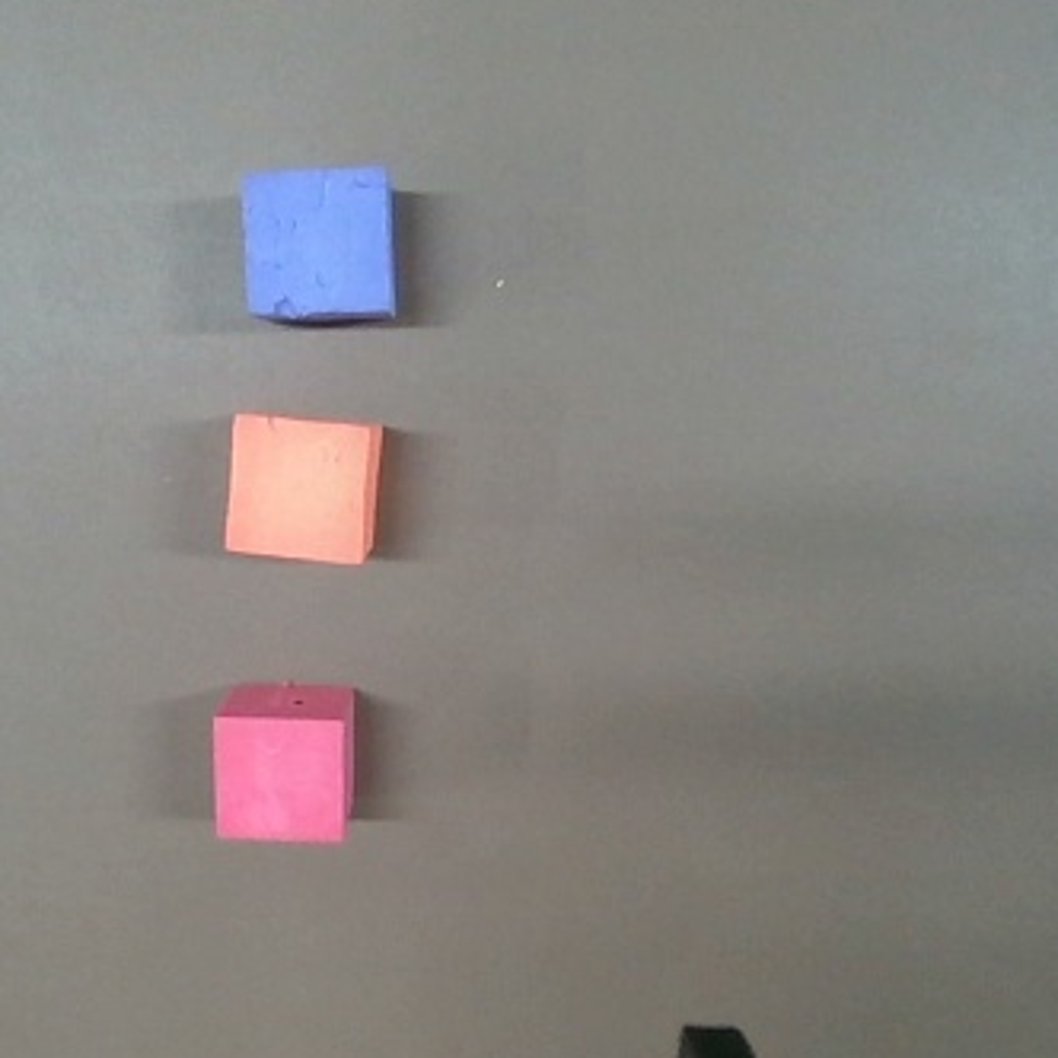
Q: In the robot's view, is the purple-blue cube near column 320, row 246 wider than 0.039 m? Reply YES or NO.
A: YES.
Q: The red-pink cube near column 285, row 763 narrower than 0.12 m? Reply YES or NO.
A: YES.
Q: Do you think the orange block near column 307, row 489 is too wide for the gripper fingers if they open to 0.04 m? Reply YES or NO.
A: YES.
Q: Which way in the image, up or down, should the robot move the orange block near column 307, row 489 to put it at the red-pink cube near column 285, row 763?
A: Down.
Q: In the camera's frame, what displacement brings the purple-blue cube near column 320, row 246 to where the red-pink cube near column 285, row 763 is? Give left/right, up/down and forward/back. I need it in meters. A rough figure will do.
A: Left: 0.02 m / down: 0.22 m / forward: 0.05 m.
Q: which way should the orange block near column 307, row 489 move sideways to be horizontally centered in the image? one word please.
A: Right.
